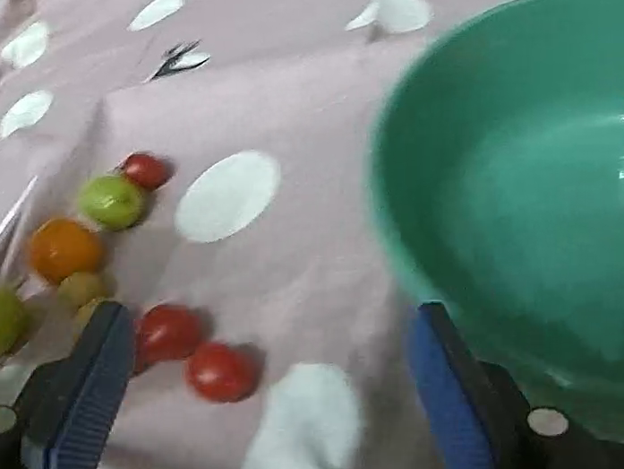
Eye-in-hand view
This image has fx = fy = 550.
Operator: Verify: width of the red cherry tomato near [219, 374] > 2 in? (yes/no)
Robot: no
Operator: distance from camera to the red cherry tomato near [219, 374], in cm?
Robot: 22.5 cm
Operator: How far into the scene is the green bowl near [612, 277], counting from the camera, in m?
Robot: 0.200 m
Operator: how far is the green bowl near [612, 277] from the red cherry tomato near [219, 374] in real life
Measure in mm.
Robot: 175 mm
